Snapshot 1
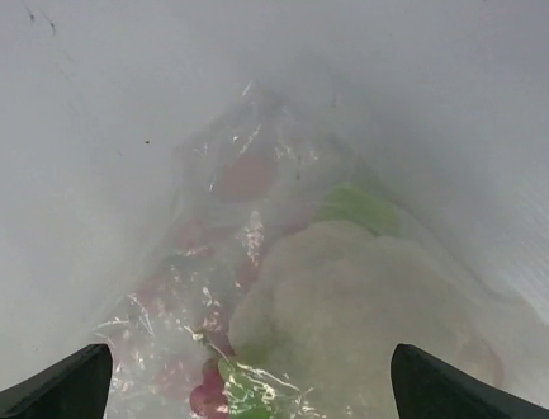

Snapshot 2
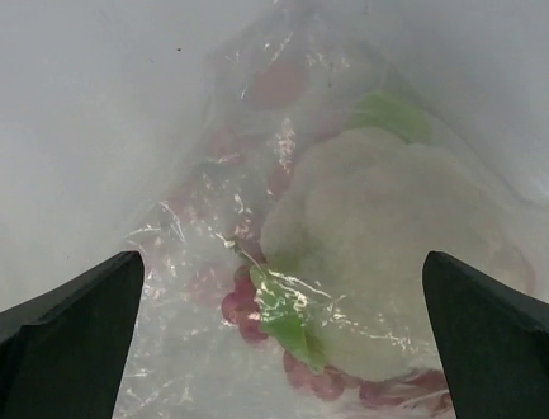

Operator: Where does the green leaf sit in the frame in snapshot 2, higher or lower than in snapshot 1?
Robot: Higher
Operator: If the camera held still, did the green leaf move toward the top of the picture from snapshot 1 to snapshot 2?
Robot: Yes
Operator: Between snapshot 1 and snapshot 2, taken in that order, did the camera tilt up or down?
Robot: Down
